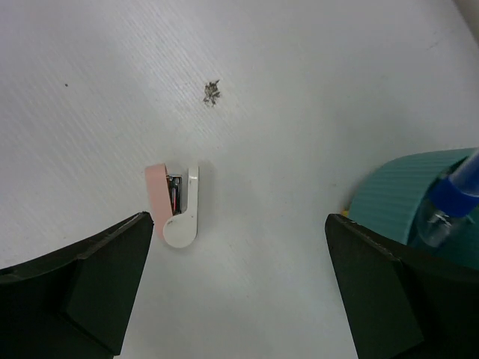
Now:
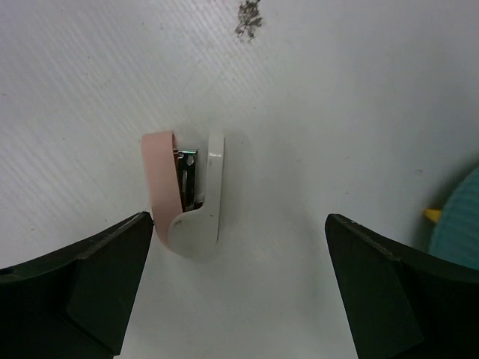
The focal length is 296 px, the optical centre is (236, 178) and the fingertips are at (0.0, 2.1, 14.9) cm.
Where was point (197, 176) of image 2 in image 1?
[181, 193]
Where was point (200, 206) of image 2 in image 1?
[184, 211]
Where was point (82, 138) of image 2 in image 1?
[103, 172]
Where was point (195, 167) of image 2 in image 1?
[180, 187]
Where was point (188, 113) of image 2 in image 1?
[174, 152]
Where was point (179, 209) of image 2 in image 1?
[170, 214]
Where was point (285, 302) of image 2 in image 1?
[249, 288]
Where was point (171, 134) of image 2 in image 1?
[163, 166]
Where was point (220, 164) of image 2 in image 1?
[196, 183]
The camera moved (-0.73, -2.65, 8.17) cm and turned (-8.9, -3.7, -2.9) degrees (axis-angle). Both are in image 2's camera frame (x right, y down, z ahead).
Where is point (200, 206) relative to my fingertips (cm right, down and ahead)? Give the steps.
In image 1: (184, 211)
Lens distortion: small
With the camera's turn undone = (184, 211) rotated by (8.9, 3.7, 2.9) degrees = (203, 163)
Disparity in y = 163 − 206 = -43 px
Pixels from centre = 163 − 178 = -15 px
Depth = (focal length × move down − pixels from centre × move ahead) ÷ disparity = (296 × (-2.65) − (-15) × 8.17) ÷ (-43) = (-784.4 − (-122.55)) ÷ (-43) = -661.85 ÷ (-43) = 15.4 cm
Right of the camera = (x − centre x) × depth ÷ focal length = (200 − 236) × 15.4 ÷ 296 = -1.9 cm
Down from the camera = (y − centre y) × depth ÷ focal length = (206 − 178) × 15.4 ÷ 296 = 1.5 cm
Offset = (right, down, depth) − fingertips = (-1.9, 1.5, 15.4) − (0.0, 2.1, 14.9) = (-1.9, -0.6, 0.5) cm
Between the fingers? maybe
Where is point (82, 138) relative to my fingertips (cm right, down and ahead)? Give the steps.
In image 1: (103, 172)
Lens distortion: small
With the camera's turn undone = (103, 172) rotated by (8.9, 3.7, 2.9) degrees = (125, 120)
Disparity in x = 125 − 82 = 43 px
Pixels from centre = 125 − 236 = -111 px
Depth = (focal length × move right − pixels from centre × move ahead) ÷ disparity = (296 × (-0.73) − (-111) × 8.17) ÷ 43 = (-216.08 − (-906.87)) ÷ 43 = 690.79 ÷ 43 = 16.1 cm
Right of the camera = (x − centre x) × depth ÷ focal length = (82 − 236) × 16.1 ÷ 296 = -8.4 cm
Down from the camera = (y − centre y) × depth ÷ focal length = (138 − 178) × 16.1 ÷ 296 = -2.2 cm
Offset = (right, down, depth) − fingertips = (-8.4, -2.2, 16.1) − (0.0, 2.1, 14.9) = (-8.4, -4.3, 1.2) cm
Between the fingers? no
